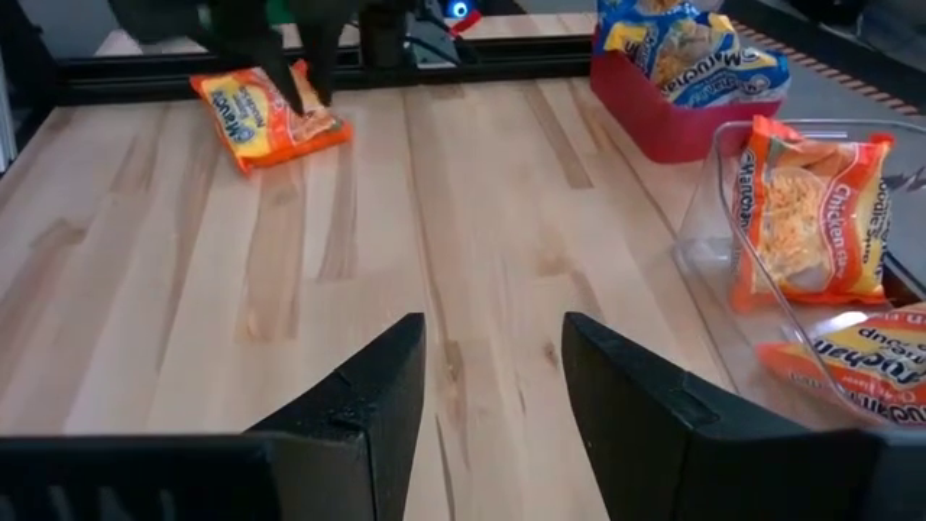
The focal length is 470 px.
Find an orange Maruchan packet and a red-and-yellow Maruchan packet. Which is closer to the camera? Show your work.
Orange Maruchan packet: at (873, 353), depth ≈ 27.3 cm
Red-and-yellow Maruchan packet: at (812, 204), depth ≈ 33.1 cm
Compare the depths: 27.3 < 33.1
Closer: orange Maruchan packet
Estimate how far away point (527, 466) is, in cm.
27.4
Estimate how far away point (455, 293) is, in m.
0.355
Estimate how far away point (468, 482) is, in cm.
26.7
